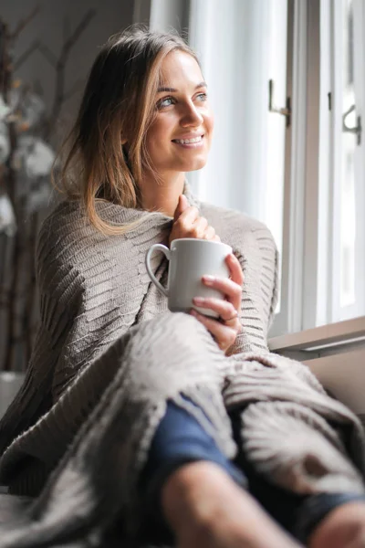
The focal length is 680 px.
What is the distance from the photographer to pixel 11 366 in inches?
95.1

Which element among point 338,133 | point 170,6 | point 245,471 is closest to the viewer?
point 245,471

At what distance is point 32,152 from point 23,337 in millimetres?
677

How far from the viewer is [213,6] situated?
1.71m

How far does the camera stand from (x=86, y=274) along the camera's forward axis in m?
1.11

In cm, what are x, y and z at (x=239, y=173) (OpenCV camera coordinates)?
(14, -25, 168)

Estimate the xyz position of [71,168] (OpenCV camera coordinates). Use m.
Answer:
(-0.22, -0.21, 1.33)

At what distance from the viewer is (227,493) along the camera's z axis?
0.52 m

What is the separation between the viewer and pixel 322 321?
132cm

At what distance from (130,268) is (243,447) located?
50 centimetres

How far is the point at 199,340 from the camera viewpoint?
739 mm

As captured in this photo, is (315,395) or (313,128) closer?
(315,395)

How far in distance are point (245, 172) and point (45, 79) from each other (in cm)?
132

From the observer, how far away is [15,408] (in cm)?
115

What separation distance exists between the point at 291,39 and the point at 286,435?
1019 millimetres

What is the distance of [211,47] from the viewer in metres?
1.70

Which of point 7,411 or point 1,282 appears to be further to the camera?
point 1,282

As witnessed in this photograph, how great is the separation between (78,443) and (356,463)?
288 mm

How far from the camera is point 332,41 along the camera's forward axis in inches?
54.0

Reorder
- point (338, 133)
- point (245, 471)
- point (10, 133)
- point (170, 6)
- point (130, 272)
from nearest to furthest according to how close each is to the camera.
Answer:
point (245, 471)
point (130, 272)
point (338, 133)
point (170, 6)
point (10, 133)

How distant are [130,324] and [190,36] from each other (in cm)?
92

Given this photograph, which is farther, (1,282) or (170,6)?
(1,282)

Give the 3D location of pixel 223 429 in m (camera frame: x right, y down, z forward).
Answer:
(0.04, 0.15, 0.66)
